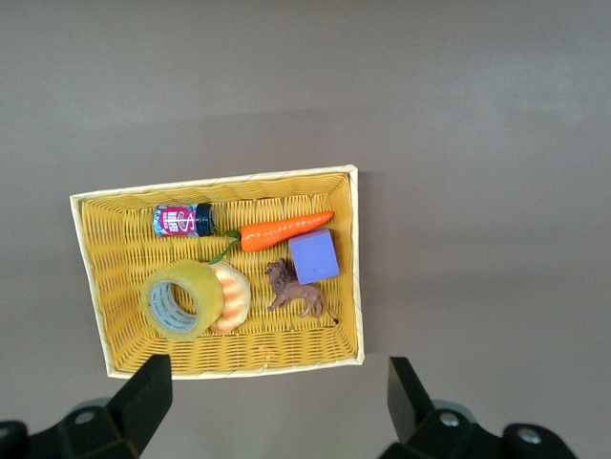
Q1. Can you estimate how far the purple block located at (x=314, y=256) is from the yellow basket located at (x=348, y=268), in centimetres? Digits only.
A1. 5.2

Q2. For the purple block, is its width over 10 cm? Write 1 for yes and 0 for no.
A2. 0

Q3. Measure how far the orange carrot toy located at (x=284, y=229) and the red label located at (x=184, y=219) are from each other. In centimetres, please. Digits only.
A3. 14.1

